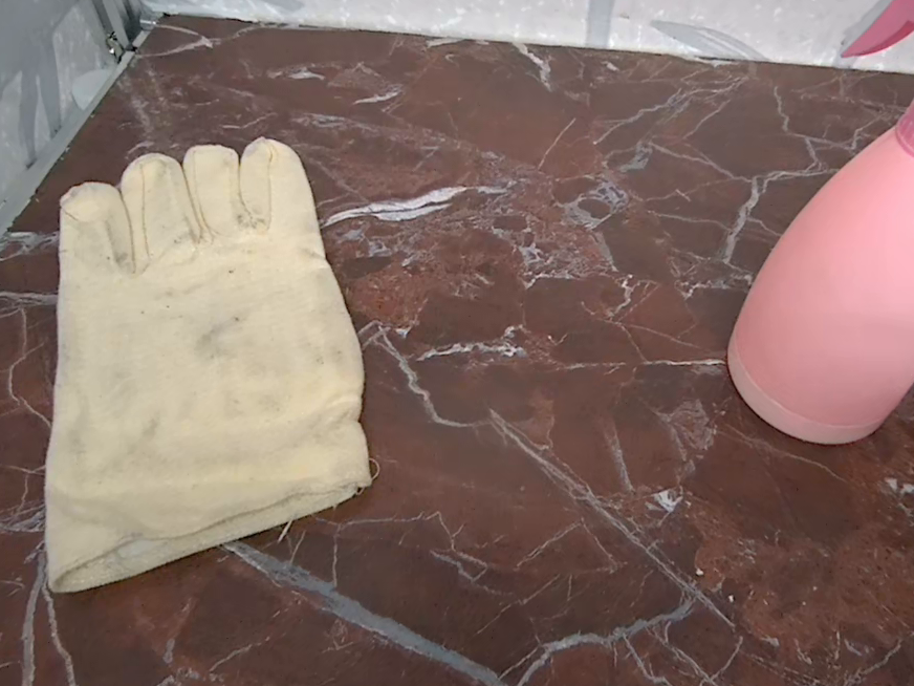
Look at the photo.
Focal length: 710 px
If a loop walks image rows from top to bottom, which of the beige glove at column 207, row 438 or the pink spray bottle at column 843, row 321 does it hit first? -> the pink spray bottle
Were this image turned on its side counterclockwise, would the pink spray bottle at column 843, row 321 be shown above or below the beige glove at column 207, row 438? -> above
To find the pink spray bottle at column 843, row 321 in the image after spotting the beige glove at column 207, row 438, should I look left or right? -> right
